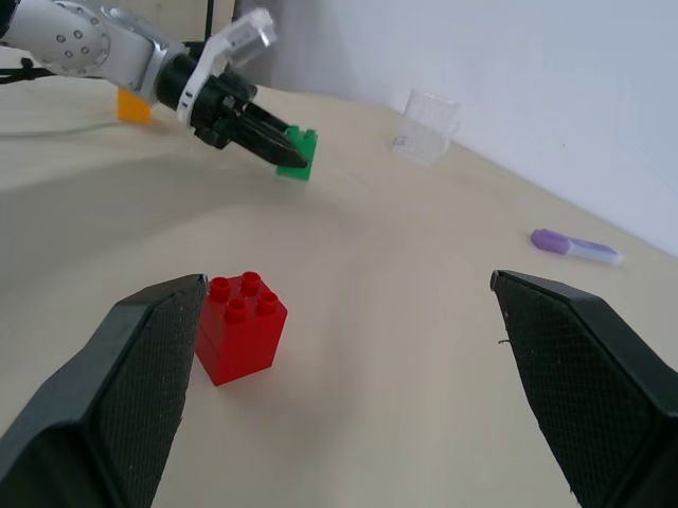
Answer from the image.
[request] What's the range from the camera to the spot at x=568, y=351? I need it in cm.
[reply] 7.3 cm
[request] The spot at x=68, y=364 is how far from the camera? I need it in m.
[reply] 0.061 m
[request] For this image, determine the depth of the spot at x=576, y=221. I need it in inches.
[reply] 23.9 in
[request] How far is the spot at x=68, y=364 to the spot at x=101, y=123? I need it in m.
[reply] 0.429 m
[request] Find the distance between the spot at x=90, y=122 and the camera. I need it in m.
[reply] 0.411 m
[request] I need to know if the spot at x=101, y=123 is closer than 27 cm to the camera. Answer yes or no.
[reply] no
